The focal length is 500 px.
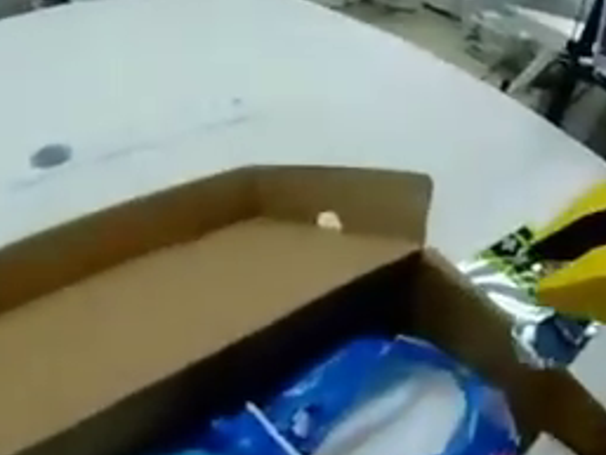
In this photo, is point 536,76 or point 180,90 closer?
point 180,90

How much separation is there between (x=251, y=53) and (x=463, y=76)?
1.199 feet

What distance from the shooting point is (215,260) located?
294 mm

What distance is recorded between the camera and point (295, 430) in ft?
0.646

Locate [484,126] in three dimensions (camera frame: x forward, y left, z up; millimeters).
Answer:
(648, -248, 147)

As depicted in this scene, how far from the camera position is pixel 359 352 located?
230 millimetres

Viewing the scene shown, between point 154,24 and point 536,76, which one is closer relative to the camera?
point 154,24

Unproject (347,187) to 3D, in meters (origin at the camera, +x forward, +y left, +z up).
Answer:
(0.303, -0.027, 0.025)

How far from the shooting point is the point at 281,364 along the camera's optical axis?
0.218 meters

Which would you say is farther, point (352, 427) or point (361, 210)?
point (361, 210)

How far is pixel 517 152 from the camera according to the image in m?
0.608

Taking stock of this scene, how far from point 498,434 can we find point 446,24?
493.6cm

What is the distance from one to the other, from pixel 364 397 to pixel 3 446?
6.06 inches

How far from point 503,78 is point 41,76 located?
2513 mm

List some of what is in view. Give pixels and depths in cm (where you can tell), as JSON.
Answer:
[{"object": "brown cardboard shoe box", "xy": [206, 409], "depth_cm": 19.7}, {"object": "open shoe box", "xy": [90, 361]}]

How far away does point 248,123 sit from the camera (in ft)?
1.696

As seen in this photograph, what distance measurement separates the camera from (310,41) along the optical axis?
786 mm

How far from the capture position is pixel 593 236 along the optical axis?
183 mm
